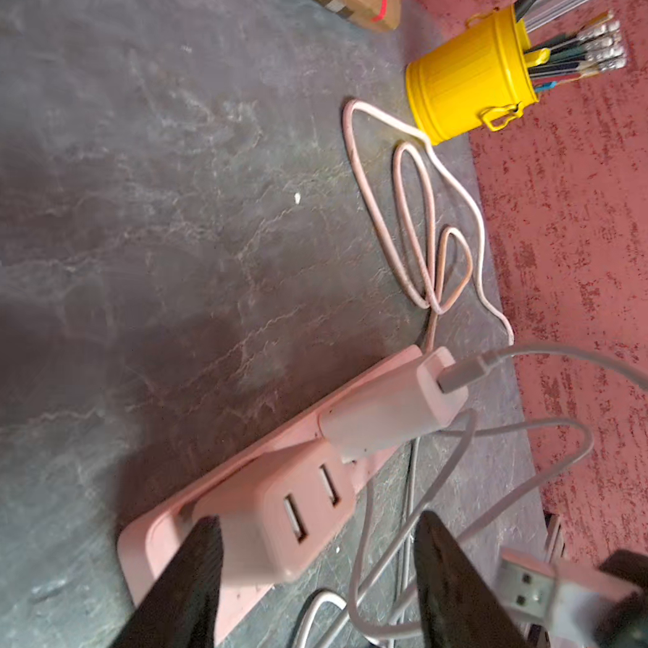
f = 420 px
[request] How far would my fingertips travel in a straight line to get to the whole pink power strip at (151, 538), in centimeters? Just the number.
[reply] 7.3
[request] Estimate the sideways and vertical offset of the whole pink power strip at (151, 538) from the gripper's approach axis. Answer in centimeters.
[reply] 5.5 left; 4.1 down
